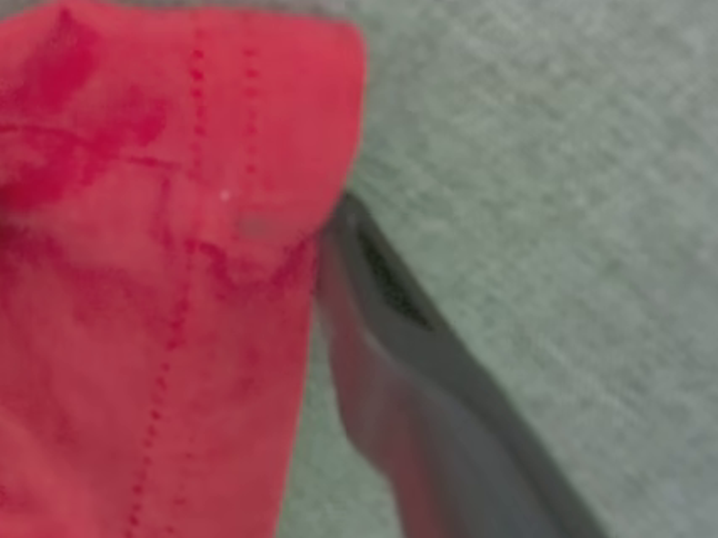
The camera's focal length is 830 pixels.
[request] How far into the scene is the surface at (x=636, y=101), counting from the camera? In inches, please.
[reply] 4 in
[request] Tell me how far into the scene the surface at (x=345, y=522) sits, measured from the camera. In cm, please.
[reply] 11 cm
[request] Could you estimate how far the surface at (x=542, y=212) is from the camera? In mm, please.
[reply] 95 mm
